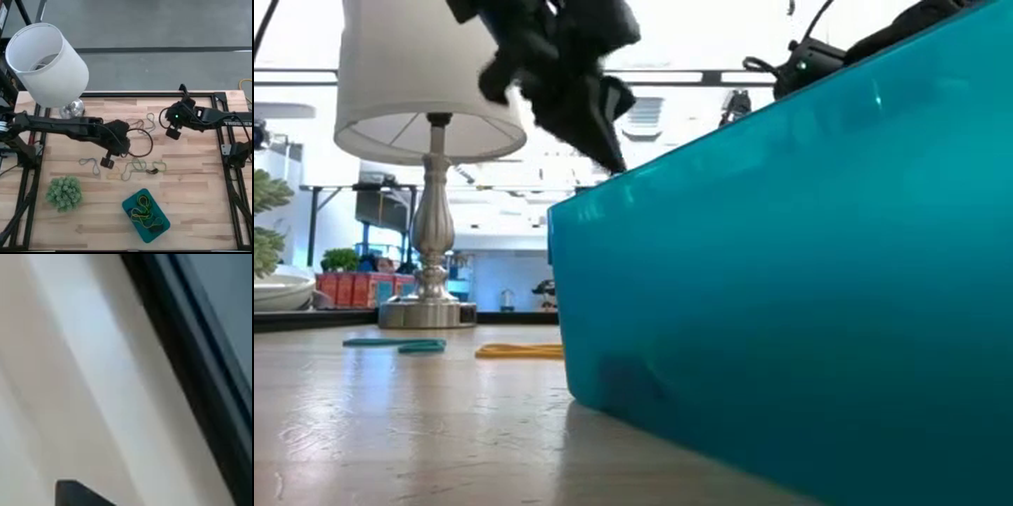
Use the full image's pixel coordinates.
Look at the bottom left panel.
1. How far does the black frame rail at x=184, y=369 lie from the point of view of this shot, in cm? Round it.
Around 28 centimetres.
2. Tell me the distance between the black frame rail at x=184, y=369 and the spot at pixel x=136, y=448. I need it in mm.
It's about 50 millimetres.
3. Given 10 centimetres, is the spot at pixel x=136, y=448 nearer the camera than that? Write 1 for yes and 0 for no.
0
